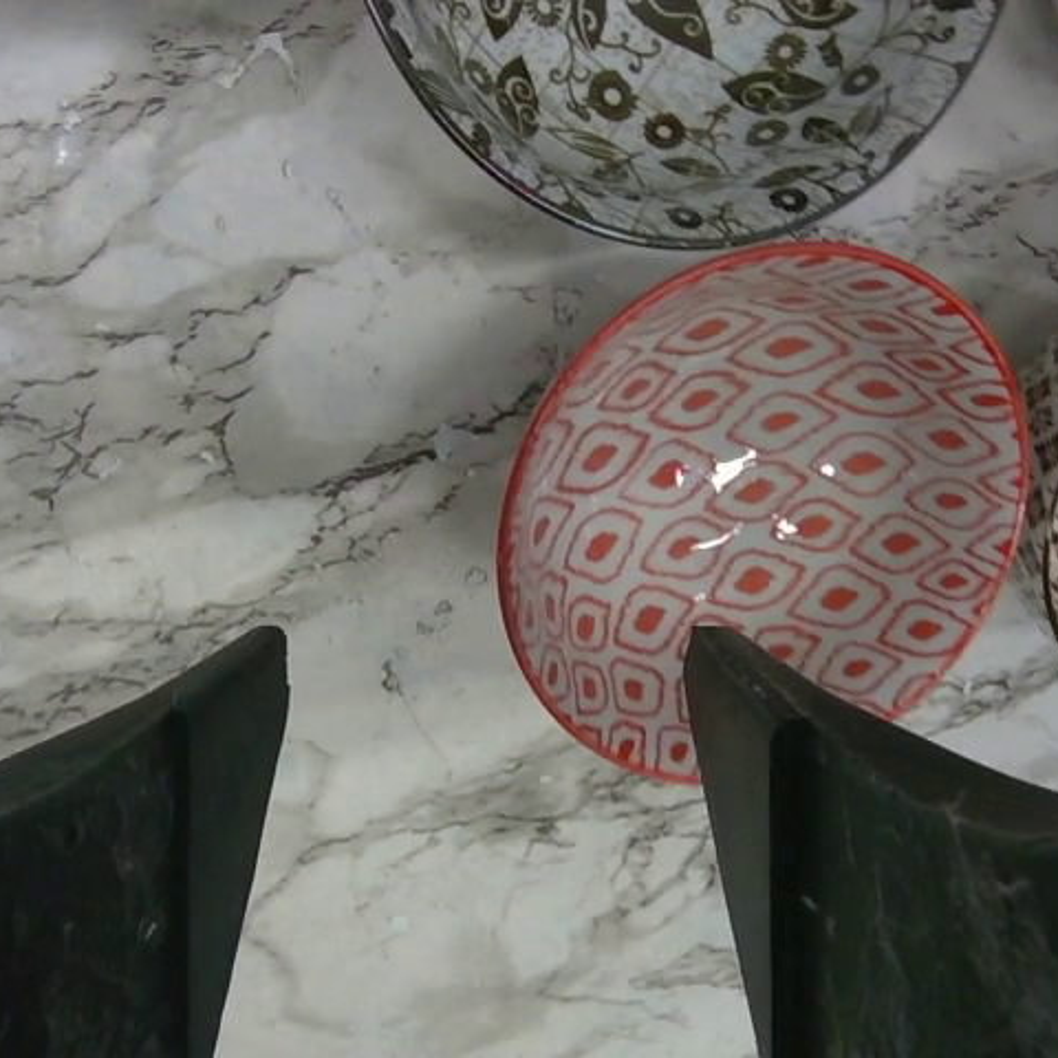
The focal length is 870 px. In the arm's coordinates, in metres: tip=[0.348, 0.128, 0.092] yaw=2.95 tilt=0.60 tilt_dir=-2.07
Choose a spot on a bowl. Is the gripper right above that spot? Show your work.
Bowl: pixel (779, 457)
Spot straight below the gripper: (435, 517)
Offset right in the image ≈ 0.086 m
Offset up in the image ≈ 0.014 m
Image right, in the arm's axes = (cos(yaw), sin(yaw)) = (cos(2.95), sin(2.95)) = (-0.982, 0.190)
Image up, in the arm's axes = (-sin(yaw), cos(yaw)) = (-0.190, -0.982)
Move = offset right · image right + offset up · image up = 0.086 · (-0.982, 0.190) + 0.014 · (-0.190, -0.982) = (-0.087, 0.003) m
New position = tip + move = (0.348, 0.128) + (-0.087, 0.003) = (0.261, 0.131) m
Length of the move = √((-0.087)² + 0.003²) = 0.087 m
Lined up (within 0.02 m)? 0.087 ≥ 0.02, so no
